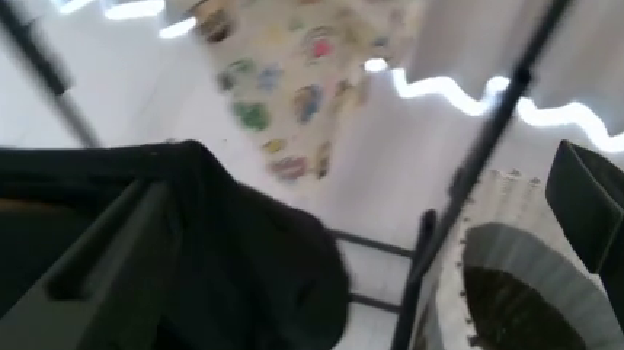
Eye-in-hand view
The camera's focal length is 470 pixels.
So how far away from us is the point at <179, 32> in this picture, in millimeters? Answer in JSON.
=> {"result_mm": 1521}
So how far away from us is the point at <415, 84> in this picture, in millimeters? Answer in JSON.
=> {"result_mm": 1412}
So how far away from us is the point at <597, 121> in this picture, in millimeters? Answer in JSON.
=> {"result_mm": 1358}
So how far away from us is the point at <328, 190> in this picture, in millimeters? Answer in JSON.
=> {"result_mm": 1260}
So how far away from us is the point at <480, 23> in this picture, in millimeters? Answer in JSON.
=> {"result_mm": 1194}
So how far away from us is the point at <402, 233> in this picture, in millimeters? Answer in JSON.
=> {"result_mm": 1198}
